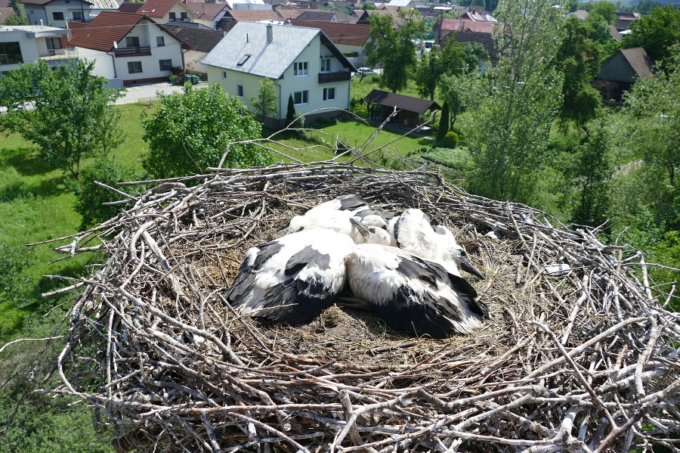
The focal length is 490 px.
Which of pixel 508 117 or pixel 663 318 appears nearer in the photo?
pixel 663 318

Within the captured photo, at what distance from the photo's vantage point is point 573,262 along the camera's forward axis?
5195 mm

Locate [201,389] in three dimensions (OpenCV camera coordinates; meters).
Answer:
(-0.98, 1.15, 3.44)

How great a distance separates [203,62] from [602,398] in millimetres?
29016

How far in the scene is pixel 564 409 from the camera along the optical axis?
3.29m

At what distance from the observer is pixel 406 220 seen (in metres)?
5.29

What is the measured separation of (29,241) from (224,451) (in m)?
13.7

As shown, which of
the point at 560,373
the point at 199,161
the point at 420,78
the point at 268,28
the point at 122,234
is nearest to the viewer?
the point at 560,373

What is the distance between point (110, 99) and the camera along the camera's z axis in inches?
737

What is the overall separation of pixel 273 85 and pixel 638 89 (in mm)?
16362

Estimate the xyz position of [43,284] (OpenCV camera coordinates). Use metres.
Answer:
(-7.66, 1.50, 12.63)

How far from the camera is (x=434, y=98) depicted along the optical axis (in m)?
36.8

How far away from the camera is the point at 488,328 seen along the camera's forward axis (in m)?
4.39

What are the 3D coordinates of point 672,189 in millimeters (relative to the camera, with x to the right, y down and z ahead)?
(9102, -1015, 13406)

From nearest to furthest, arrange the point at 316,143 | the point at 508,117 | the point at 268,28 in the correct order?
the point at 508,117
the point at 316,143
the point at 268,28

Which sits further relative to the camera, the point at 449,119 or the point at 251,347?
the point at 449,119

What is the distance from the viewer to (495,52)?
43.8 m

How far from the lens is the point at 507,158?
14711mm

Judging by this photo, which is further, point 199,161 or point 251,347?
point 199,161

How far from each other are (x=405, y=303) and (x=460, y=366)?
2.40ft

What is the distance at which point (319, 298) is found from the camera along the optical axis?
4.38 metres

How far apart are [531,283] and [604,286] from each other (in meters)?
0.67

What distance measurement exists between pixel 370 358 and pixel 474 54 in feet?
139
